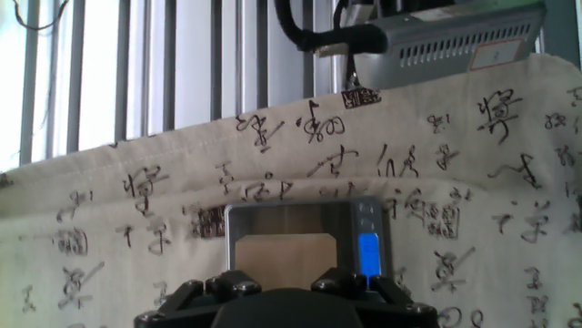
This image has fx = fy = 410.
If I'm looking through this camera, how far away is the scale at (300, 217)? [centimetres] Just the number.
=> 32.6
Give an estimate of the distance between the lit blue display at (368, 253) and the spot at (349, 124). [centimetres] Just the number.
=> 10.6
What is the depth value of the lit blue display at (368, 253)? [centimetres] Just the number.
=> 32.6
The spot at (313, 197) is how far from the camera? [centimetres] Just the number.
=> 33.0
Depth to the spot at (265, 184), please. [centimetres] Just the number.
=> 32.5
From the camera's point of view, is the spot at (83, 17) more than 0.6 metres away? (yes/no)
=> No.
